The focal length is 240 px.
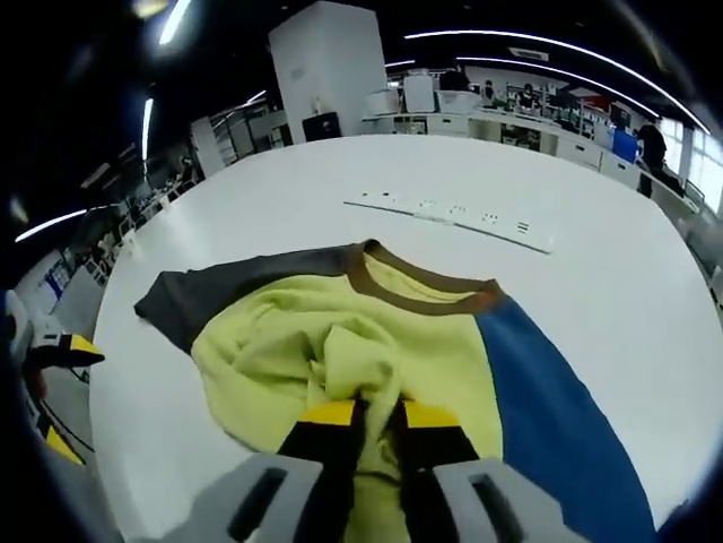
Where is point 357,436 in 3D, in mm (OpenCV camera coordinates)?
(-7, 63, 90)

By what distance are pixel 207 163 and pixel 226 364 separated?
6339 mm

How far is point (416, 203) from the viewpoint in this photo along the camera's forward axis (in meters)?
0.32

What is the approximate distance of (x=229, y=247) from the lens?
12.68 inches

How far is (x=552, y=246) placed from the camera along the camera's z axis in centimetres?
21.4

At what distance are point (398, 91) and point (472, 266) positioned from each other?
2.47 metres

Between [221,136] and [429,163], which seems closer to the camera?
[429,163]

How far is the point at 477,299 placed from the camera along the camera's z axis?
174mm

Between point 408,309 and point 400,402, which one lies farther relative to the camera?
point 408,309

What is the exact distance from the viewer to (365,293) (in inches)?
7.66

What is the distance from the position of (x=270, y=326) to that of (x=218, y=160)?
252.26 inches

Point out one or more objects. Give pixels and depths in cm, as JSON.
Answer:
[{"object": "shirt", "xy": [373, 339], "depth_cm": 13.0}]

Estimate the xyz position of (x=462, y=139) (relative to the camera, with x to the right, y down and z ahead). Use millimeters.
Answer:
(291, -494, 630)

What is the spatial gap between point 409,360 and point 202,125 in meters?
6.62

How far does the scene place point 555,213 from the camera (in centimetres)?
26.3

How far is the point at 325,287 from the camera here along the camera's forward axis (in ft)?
0.66

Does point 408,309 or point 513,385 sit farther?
point 408,309

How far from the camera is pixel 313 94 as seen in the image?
6.142ft
